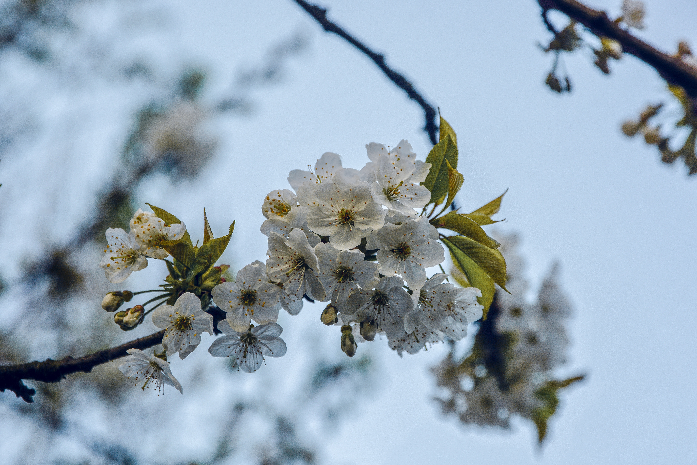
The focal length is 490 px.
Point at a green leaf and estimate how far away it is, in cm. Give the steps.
Position in the image: (473, 275)
Edge pixels: (446, 238), (491, 304)
Apparent span = √((491 − 446)² + (304 − 238)²) = 80 px
True span ≈ 3.5 cm
Distance = focal length × true span ÷ apparent span = 490 × 3.5 ÷ 80 = 21.4 cm
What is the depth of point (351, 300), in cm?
18.5
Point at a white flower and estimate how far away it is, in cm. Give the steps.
Position in the image: (345, 213)
Edge pixels: (307, 215), (384, 213)
Apparent span = √((384 − 307)² + (215 − 213)²) = 77 px
True span ≈ 2.9 cm
Distance = focal length × true span ÷ apparent span = 490 × 2.9 ÷ 77 = 18.5 cm
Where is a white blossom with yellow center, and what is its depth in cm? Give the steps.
Position in the image: (248, 298)
Edge pixels: (226, 318), (267, 278)
Apparent span = √((267 − 226)² + (318 − 278)²) = 57 px
True span ≈ 2.2 cm
Distance = focal length × true span ÷ apparent span = 490 × 2.2 ÷ 57 = 18.9 cm
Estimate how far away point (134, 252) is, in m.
0.211
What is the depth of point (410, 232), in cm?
18.1
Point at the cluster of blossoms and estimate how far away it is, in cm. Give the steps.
Position in the image: (306, 262)
Edge pixels: (102, 304), (440, 245)
Apparent span = √((440 − 102)² + (304 − 245)²) = 343 px
True span ≈ 13.2 cm
Distance = focal length × true span ÷ apparent span = 490 × 13.2 ÷ 343 = 18.9 cm
